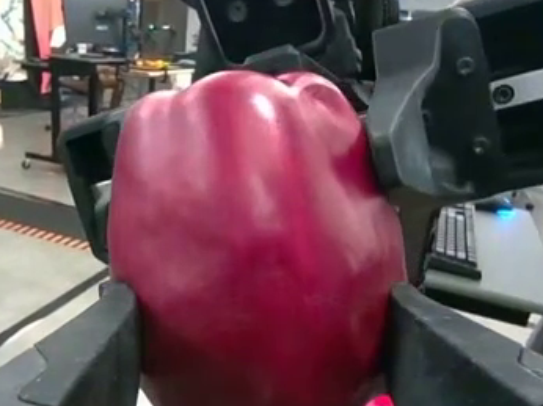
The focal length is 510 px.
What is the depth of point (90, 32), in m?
4.510
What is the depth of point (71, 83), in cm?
539.0
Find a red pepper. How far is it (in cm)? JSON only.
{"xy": [255, 240], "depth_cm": 9.0}
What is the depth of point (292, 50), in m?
0.177
